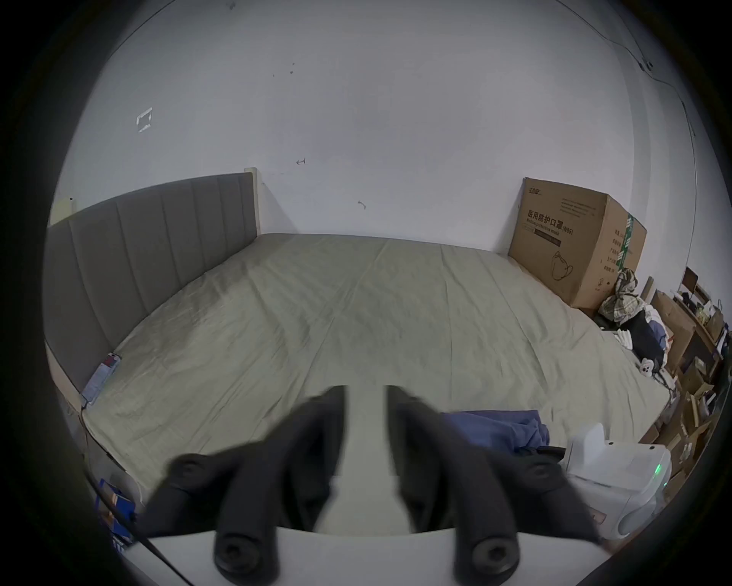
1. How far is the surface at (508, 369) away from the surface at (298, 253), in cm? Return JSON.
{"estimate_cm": 80.7}
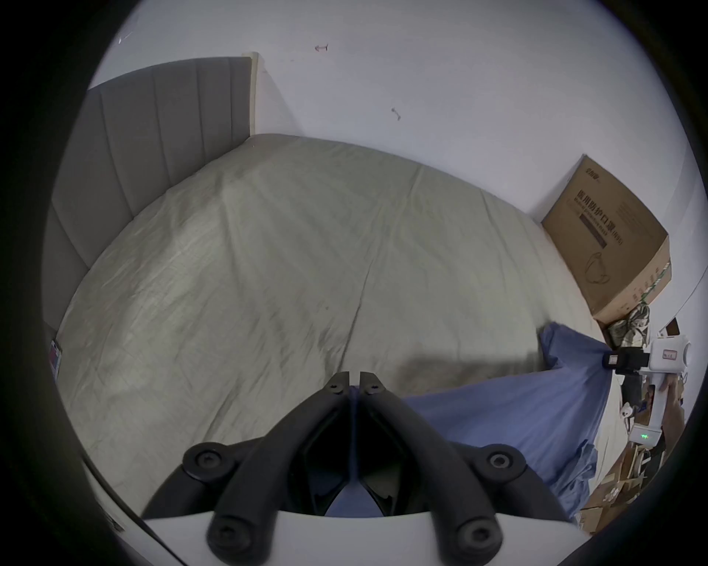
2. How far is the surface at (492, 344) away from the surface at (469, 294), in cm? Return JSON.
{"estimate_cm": 9.9}
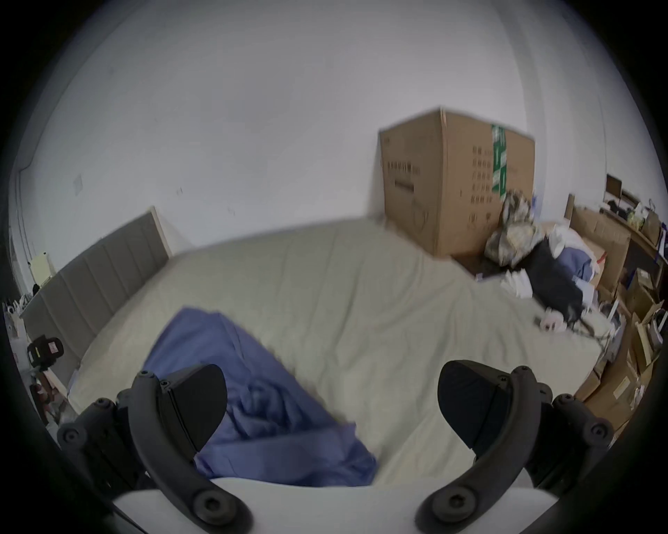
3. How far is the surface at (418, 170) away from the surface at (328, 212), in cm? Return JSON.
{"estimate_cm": 64.3}
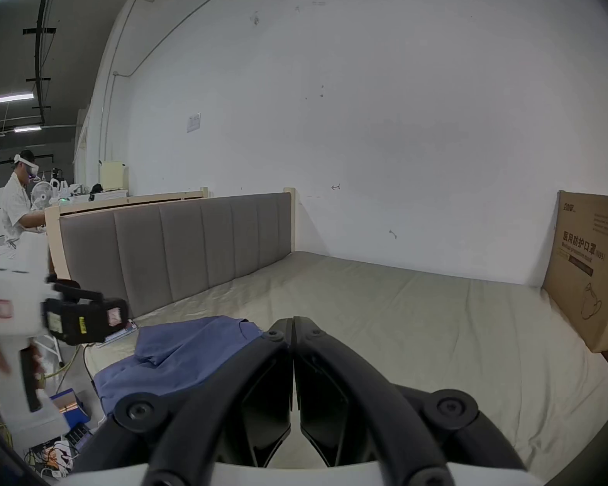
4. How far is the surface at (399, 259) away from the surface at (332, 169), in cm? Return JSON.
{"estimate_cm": 60.4}
